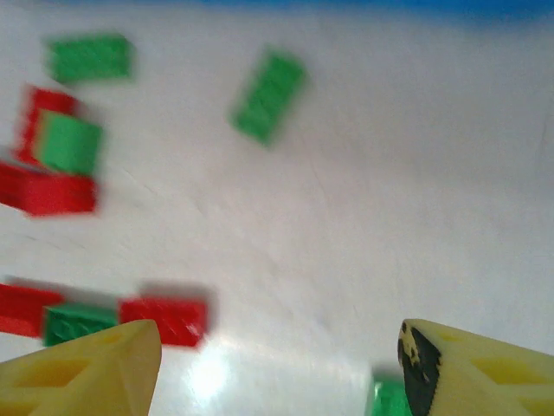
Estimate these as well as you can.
Query: If the photo were flipped upside down, which of the green lego at pixel <268, 95> or the red lego at pixel <169, 316> would end up nearer the top edge?
Result: The red lego
Query: Measuring how far the red lego at pixel <169, 316> is from the green lego at pixel <268, 95>, with the tape's end hooked on the green lego at pixel <268, 95>, which way does the tape run across the photo: left or right?
Result: Left
Query: If I poke the right side of the green lego at pixel <268, 95>, as seen in the image, does it move closer to the red lego at pixel <169, 316>?
Result: Yes
